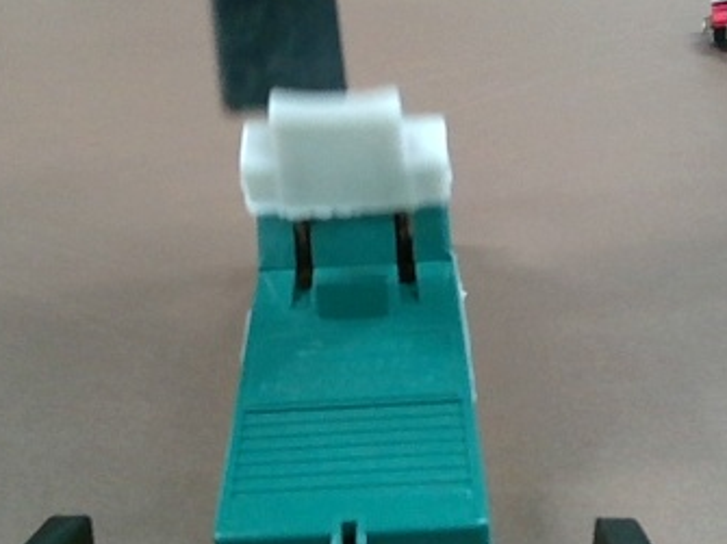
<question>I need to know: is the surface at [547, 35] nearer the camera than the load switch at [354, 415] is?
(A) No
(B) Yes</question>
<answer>A</answer>
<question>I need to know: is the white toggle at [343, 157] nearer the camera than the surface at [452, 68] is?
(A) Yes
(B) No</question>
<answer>A</answer>
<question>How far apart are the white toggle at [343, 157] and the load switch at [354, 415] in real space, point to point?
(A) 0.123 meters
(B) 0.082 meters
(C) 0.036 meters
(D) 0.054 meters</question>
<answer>D</answer>
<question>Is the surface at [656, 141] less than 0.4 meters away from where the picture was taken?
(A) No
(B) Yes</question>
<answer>B</answer>
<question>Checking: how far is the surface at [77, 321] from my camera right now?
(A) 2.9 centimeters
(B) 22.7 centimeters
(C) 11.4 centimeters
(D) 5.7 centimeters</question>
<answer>B</answer>
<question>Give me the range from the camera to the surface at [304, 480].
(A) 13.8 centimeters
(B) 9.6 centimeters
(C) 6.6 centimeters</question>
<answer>A</answer>
